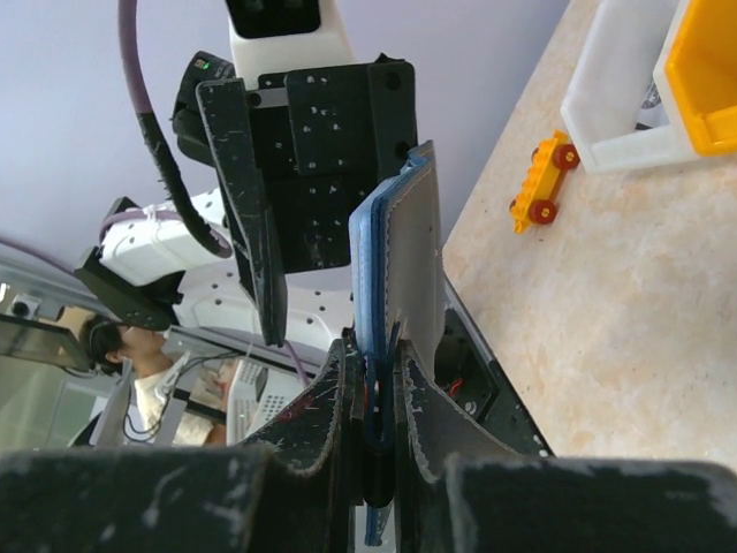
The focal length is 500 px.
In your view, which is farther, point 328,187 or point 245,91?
point 328,187

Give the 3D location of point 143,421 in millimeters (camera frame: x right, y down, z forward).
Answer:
(-384, 247, 864)

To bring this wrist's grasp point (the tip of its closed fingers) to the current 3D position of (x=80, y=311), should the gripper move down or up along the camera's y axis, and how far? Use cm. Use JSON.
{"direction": "down", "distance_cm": 3.8}

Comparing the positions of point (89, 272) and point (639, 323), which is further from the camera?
point (89, 272)

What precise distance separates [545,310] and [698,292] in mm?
168

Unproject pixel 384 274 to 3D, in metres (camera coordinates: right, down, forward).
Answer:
(0.004, 0.000, 0.119)

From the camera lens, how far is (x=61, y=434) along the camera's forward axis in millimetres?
3787

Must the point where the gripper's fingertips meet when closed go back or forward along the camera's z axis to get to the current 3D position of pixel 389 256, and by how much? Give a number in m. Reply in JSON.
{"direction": "back", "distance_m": 0.027}

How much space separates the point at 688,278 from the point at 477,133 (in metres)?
0.517

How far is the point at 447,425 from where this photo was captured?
8.2cm

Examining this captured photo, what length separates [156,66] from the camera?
2.354ft

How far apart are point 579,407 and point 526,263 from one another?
0.650 ft

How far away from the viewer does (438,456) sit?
6.7cm

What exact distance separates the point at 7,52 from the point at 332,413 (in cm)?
84.6

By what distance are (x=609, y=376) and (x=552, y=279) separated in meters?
0.139

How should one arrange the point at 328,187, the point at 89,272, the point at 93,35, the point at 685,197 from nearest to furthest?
the point at 328,187, the point at 685,197, the point at 89,272, the point at 93,35

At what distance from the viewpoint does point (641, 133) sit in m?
0.368

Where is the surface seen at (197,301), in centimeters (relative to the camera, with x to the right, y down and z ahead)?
(-18.2, 2.6, 53.9)

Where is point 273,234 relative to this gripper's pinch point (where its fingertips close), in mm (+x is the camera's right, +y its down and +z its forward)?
(-45, -40, 73)

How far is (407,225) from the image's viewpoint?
0.449 feet

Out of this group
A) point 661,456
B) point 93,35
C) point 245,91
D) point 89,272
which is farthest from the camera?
point 93,35

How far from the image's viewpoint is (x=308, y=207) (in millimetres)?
256

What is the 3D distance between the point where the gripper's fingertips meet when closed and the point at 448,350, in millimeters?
458

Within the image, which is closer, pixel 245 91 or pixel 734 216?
pixel 245 91

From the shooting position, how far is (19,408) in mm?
3772

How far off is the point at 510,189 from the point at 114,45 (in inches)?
22.90

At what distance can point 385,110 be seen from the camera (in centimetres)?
22.9
